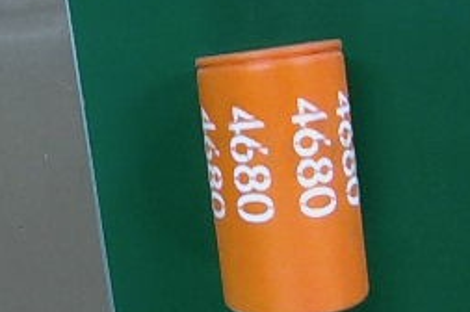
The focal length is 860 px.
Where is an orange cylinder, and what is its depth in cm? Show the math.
Pixel: (283, 179)
Opposite edges: (211, 191), (357, 174)
Span in the image = sqrt((357 - 211)^2 + (191 - 174)^2) = 147 px
Physical span ≈ 4.6 cm
Distance from the camera = focal length * physical span / span in the image = 860 * 4.6 / 147 = 26.9 cm
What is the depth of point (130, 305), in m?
0.300
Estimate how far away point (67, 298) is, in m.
0.376
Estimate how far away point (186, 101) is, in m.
0.291
